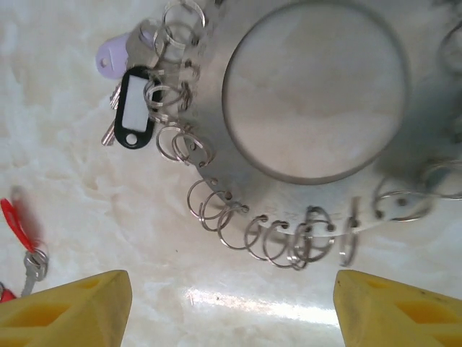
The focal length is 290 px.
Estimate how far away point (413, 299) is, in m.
0.070
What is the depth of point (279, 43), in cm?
14.0
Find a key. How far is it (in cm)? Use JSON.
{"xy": [36, 262], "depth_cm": 22.8}
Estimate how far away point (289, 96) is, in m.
0.142
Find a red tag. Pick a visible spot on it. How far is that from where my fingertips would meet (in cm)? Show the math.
Where the fingertips would meet: pixel (233, 283), depth ~ 9.3 cm
Red tag: pixel (10, 212), depth ~ 21.6 cm
Ahead = object depth - fingertip depth = 21.6 - 9.3 = 12.3 cm
Right of the fingertips ~ -17.0 cm
Down from the fingertips ~ -0.7 cm
Distance = sqrt(ahead**2 + right**2 + down**2) = sqrt(12.3**2 + (-17.0)**2 + (-0.7)**2) = 21.0 cm
